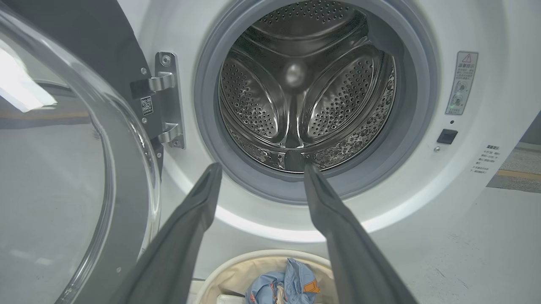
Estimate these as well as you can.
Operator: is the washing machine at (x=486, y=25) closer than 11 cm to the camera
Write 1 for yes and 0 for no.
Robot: 0
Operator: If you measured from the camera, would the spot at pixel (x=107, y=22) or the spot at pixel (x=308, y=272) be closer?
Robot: The spot at pixel (x=107, y=22).
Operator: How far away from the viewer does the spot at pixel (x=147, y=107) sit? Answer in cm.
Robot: 24.4 cm.
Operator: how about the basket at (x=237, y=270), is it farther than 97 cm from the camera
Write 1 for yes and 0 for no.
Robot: 0
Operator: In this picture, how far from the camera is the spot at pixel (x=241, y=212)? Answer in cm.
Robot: 40.3 cm.
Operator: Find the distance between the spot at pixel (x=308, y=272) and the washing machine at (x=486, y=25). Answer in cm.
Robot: 45.3 cm.
